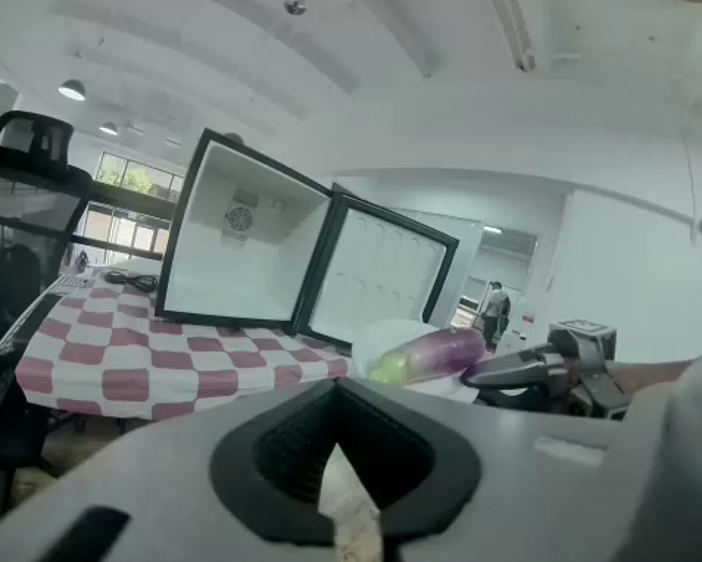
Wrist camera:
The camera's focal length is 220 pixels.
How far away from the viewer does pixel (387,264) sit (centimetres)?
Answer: 71.0 centimetres or so.
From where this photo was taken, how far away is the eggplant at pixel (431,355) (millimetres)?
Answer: Close to 203 millimetres.
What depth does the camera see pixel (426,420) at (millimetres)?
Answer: About 71 millimetres from the camera.
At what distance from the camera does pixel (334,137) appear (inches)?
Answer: Roughly 129.7 inches from the viewpoint.
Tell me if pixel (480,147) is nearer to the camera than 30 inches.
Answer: No
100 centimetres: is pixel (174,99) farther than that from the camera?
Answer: Yes
